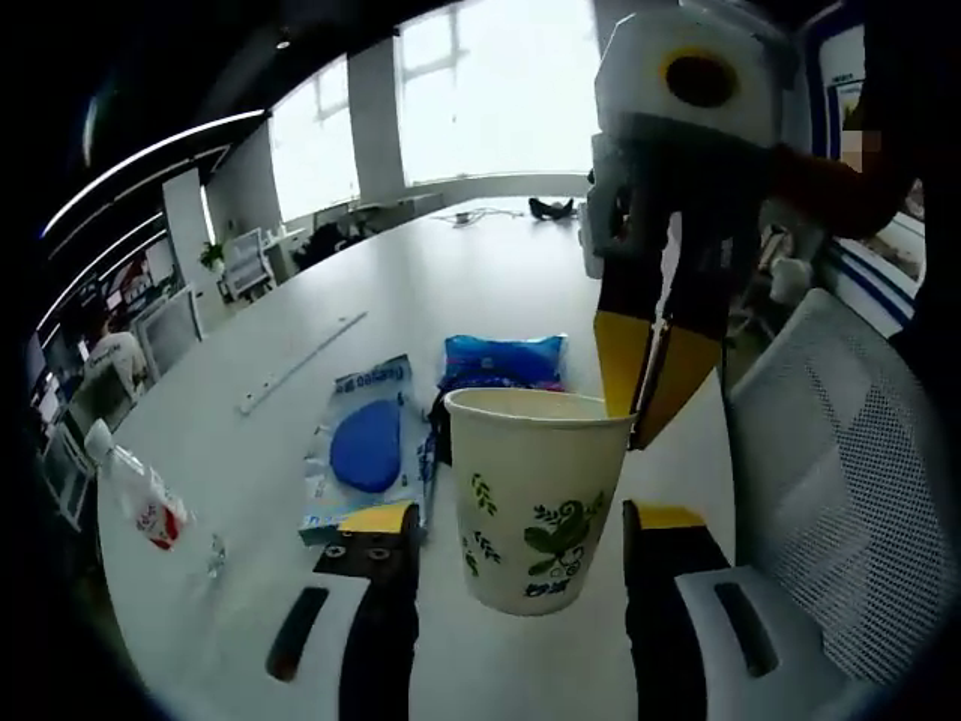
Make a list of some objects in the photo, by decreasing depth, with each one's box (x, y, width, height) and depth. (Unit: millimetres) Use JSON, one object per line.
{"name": "white ruler", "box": [237, 311, 129, 105], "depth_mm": 354}
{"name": "blue plastic package", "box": [438, 335, 128, 56], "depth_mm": 341}
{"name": "blue tissue pack", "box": [299, 356, 136, 189], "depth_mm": 270}

